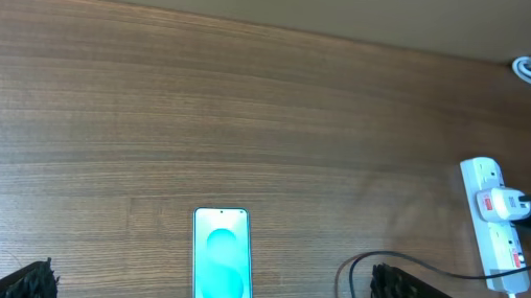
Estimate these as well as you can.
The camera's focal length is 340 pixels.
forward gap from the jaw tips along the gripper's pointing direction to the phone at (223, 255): 249 millimeters.
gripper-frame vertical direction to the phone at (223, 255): Down.
